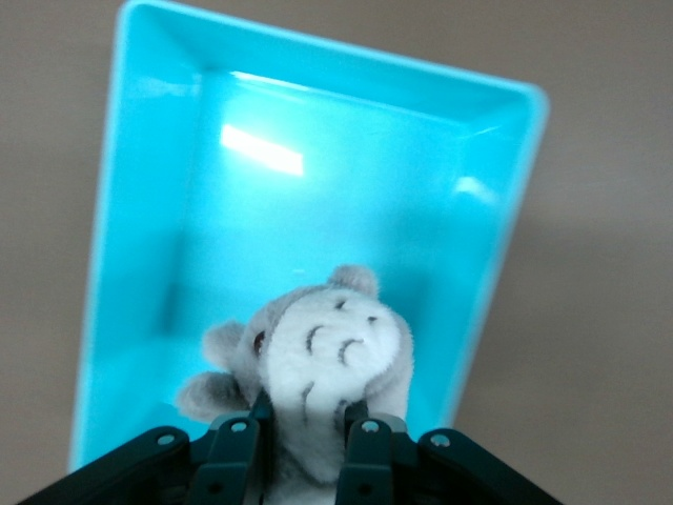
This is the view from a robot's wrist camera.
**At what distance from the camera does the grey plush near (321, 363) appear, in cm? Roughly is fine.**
14 cm.

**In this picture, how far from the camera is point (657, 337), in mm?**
357 mm.

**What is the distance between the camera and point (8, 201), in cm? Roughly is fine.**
34 cm.

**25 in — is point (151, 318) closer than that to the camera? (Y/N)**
Y.

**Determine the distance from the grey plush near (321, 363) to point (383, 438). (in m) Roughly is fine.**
0.03 m.

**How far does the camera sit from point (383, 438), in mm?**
115 mm.

